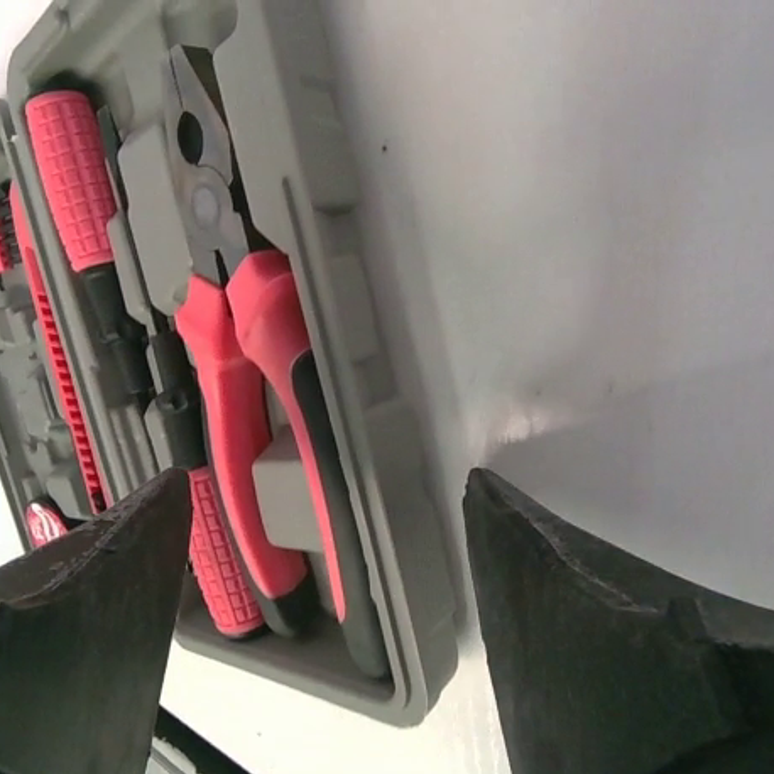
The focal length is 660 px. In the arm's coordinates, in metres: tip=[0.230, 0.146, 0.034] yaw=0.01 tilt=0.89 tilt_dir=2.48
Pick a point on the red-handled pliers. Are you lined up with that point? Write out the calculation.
Red-handled pliers: pixel (240, 325)
Where the gripper would land if lowered straight down: (338, 474)
Gap right in the picture ≈ -0.030 m
Gap up in the picture ≈ 0.030 m
Picture right, in the arm's axes = (cos(yaw), sin(yaw)) = (cos(0.01), sin(0.01)) = (1.000, 0.010)
Picture up, in the arm's axes = (-sin(yaw), cos(yaw)) = (-0.010, 1.000)
Move = gap right × picture right + gap up × picture up = -0.030 × (1.000, 0.010) + 0.030 × (-0.010, 1.000) = (-0.030, 0.030) m
Goal = tip + move = (0.230, 0.146) + (-0.030, 0.030) = (0.200, 0.176) m
Length of the move = √((-0.030)² + 0.030²) = 0.042 m
Lined up (within 0.02 m)? 0.042 ≥ 0.02, so no
